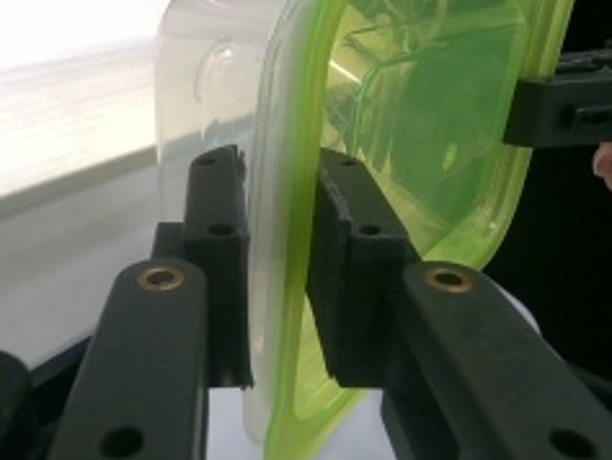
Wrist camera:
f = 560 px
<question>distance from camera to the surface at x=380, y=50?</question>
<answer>approx. 179 millimeters</answer>
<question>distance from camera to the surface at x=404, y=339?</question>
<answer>approx. 82 millimeters</answer>
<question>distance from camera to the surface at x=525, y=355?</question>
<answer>approx. 69 millimeters</answer>
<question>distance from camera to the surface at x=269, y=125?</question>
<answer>approx. 98 millimeters</answer>
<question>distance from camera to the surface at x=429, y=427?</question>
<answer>approx. 79 millimeters</answer>
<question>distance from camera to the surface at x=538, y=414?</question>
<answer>approx. 60 millimeters</answer>
